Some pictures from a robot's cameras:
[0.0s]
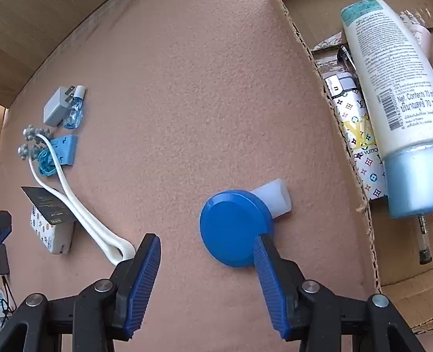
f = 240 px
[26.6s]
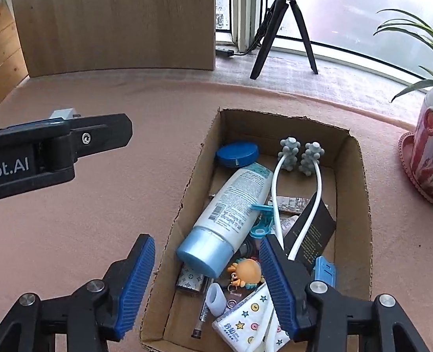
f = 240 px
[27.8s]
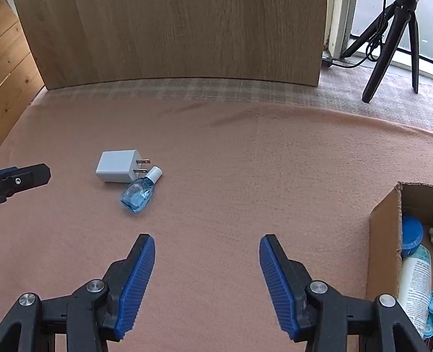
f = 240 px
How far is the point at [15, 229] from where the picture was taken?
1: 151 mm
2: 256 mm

2

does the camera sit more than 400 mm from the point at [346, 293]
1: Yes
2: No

2

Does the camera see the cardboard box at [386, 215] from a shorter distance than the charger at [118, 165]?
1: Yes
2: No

1

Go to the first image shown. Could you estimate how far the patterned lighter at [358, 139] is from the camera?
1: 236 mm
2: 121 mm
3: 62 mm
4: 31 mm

2

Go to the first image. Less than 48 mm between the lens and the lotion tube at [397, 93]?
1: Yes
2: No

2

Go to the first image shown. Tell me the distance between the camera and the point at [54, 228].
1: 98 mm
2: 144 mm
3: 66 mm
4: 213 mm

4

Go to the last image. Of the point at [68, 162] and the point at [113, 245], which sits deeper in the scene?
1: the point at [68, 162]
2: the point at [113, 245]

1

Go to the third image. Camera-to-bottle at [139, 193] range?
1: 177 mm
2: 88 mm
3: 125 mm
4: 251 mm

4

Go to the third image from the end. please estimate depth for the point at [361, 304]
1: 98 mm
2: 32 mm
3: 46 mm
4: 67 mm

4

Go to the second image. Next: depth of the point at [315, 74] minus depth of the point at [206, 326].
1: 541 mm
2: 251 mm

2

